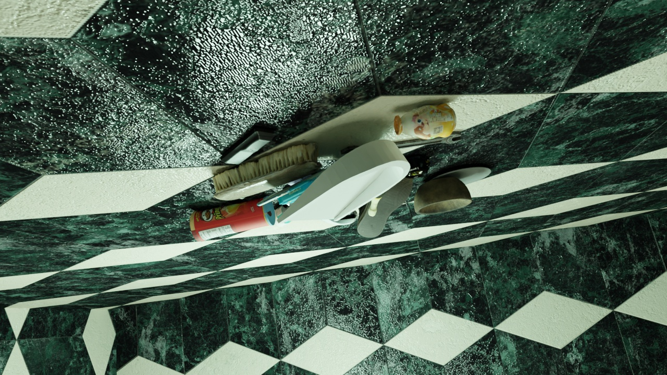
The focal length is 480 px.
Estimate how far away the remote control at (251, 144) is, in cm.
92.5
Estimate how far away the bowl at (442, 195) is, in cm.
137.0
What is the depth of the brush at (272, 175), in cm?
102.7
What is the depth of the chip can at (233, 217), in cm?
129.6
